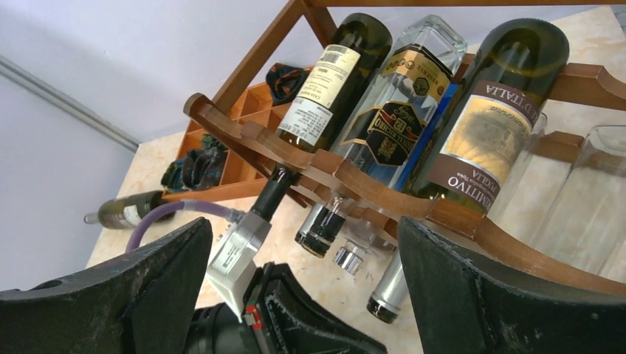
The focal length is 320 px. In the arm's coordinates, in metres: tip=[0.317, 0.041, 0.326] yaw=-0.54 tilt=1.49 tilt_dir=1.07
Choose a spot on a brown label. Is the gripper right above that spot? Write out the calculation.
Brown label: at (487, 118)
Where the gripper would land: (396, 301)
Offset right in the image ≈ 0.108 m
Offset up in the image ≈ 0.121 m
Image right, in the arm's axes = (cos(yaw), sin(yaw)) = (cos(-0.54), sin(-0.54)) = (0.858, -0.514)
Image up, in the arm's axes = (-sin(yaw), cos(yaw)) = (0.514, 0.858)
Move = offset right · image right + offset up · image up = 0.108 · (0.858, -0.514) + 0.121 · (0.514, 0.858) = (0.155, 0.048) m
New position = tip + move = (0.317, 0.041) + (0.155, 0.048) = (0.472, 0.089) m
Distance to move = √(0.155² + 0.048²) = 0.162 m
Lined up (within 0.02 m)? 0.162 ≥ 0.02, so no
